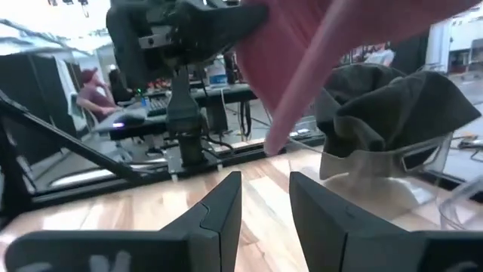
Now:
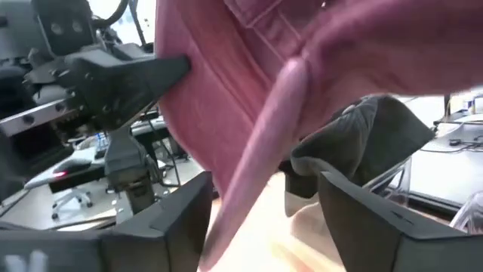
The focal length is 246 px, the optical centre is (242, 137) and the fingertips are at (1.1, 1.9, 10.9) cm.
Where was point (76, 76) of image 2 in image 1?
[181, 15]
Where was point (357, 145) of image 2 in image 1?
[399, 113]
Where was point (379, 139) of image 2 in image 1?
[422, 112]
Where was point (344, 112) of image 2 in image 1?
[391, 82]
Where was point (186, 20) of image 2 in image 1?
out of view
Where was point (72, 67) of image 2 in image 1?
[179, 7]
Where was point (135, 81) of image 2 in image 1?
[222, 25]
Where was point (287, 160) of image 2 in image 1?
[329, 120]
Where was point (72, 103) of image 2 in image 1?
[174, 36]
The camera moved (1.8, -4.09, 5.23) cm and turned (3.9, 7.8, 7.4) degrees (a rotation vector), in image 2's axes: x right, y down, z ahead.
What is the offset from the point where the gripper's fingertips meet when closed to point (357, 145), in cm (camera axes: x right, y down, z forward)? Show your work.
Match in image 1: (399, 113)
Lens distortion: small
Without the rotation = (399, 113) rotated by (-3.9, -7.8, -7.4) degrees = (352, 115)
Parallax in y = 115 - 145 = -30 px
Pixels from centre = 115 - 137 = -22 px
Depth = (focal length · move down - pixels from centre · move ahead) / parallax = (246 · (-4.09) - (-22) · 5.23) / (-30) = (-1006.14 - (-115.06)) / (-30) = -891.08 / (-30) = 29.7 cm
Right of the camera = (x - centre x) · depth / focal length = (357 - 242) · 29.7 / 246 = 13.9 cm
Down from the camera = (y - centre y) · depth / focal length = (145 - 137) · 29.7 / 246 = 1.0 cm
From the fingertips = (right, down, depth) - fingertips = (13.9, 1.0, 29.7) - (1.1, 1.9, 10.9) = (12.8, -0.9, 18.8) cm
Would the fingertips close on that exact spot? no
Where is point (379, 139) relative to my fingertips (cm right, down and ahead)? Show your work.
Match in image 1: (422, 112)
Lens distortion: small
Without the rotation = (422, 112) rotated by (-3.9, -7.8, -7.4) degrees = (371, 111)
Parallax in y = 111 - 139 = -28 px
Pixels from centre = 111 - 137 = -26 px
Depth = (focal length · move down - pixels from centre · move ahead) / parallax = (246 · (-4.09) - (-26) · 5.23) / (-28) = (-1006.14 - (-135.98)) / (-28) = -870.16 / (-28) = 31.1 cm
Right of the camera ≈ 17.5 cm
Down from the camera ≈ 0.3 cm
From the fingertips = (right, down, depth) - fingertips = (17.5, 0.3, 31.1) - (1.1, 1.9, 10.9) = (16.4, -1.6, 20.2) cm
Would the fingertips close on that exact spot? no
